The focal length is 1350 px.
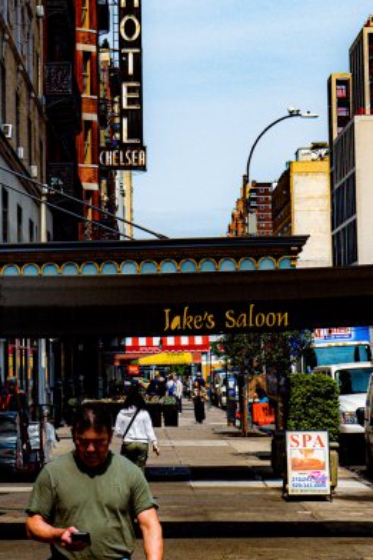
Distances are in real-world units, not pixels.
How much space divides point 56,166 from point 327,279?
43.7 meters

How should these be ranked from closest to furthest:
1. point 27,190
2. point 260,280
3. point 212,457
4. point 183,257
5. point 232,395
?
point 260,280, point 183,257, point 212,457, point 27,190, point 232,395

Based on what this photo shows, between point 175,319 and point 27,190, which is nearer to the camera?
point 175,319

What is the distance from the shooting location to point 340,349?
4607cm

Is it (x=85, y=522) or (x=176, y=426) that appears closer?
(x=85, y=522)

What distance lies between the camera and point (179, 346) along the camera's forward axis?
53596mm

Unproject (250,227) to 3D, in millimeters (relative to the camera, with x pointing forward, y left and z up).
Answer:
(39907, -1901, 1541)

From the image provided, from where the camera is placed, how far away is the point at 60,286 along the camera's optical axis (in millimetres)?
15774

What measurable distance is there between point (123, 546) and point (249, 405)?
43258 mm

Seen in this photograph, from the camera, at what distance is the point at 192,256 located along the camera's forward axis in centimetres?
2693

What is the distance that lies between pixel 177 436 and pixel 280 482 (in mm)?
19178

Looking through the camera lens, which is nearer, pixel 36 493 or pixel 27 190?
pixel 36 493

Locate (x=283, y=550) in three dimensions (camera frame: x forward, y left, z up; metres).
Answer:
(14.97, -1.08, -3.01)

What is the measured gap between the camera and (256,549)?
15086 millimetres

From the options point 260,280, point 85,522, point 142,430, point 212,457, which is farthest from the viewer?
point 212,457

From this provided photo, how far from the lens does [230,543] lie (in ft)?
51.3

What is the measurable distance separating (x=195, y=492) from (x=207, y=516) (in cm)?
428

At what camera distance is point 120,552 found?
21.7 feet

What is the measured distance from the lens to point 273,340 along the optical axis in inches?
1701

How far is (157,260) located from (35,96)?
2322 cm

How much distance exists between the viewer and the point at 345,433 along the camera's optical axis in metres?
29.9

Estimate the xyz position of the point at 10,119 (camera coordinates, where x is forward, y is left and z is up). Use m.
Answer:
(40.25, 5.24, 4.79)

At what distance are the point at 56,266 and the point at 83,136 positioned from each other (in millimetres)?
46560
